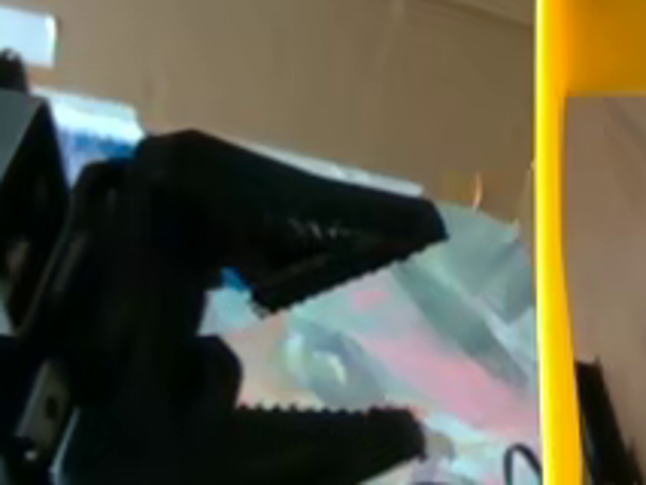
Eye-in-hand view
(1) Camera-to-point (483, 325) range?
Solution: 1125 mm.
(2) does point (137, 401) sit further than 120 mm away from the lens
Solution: Yes.
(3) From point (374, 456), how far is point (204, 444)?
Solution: 41 mm.
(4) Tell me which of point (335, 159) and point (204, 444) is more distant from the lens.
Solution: Point (335, 159).
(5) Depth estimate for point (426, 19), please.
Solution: 950 mm.
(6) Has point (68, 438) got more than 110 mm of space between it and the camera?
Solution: Yes.
